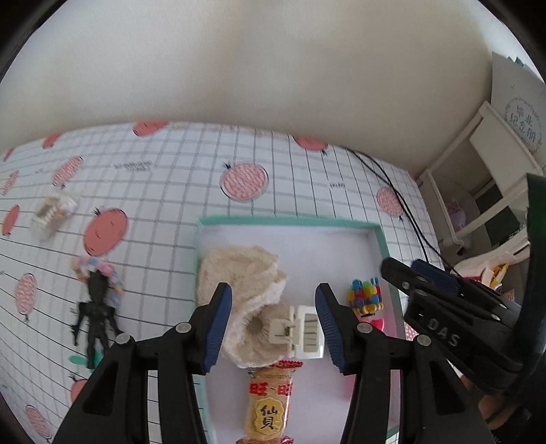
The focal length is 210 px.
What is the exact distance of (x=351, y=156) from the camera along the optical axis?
0.359 m

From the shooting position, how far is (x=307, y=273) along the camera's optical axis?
23.3cm

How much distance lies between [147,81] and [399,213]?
0.530 meters

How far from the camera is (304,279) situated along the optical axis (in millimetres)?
229

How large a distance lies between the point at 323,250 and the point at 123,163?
315mm

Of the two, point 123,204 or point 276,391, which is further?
point 123,204

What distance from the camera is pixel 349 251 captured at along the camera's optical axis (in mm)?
259

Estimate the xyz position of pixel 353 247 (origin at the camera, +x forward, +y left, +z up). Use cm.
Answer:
(26.3, -10.7, -1.6)

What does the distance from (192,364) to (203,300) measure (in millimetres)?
114

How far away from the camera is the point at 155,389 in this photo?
14.4 cm

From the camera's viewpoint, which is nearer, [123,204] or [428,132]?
[123,204]

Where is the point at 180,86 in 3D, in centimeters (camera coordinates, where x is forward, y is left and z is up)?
(28.8, 16.8, 27.5)

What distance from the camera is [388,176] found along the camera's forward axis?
1.204 ft

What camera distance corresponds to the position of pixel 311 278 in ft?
0.759

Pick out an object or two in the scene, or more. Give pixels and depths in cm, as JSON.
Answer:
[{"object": "teal-rimmed white tray", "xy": [290, 221], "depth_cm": 23.7}]

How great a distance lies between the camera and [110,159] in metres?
0.242

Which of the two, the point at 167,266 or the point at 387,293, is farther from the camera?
the point at 387,293

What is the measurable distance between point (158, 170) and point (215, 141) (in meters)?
0.099
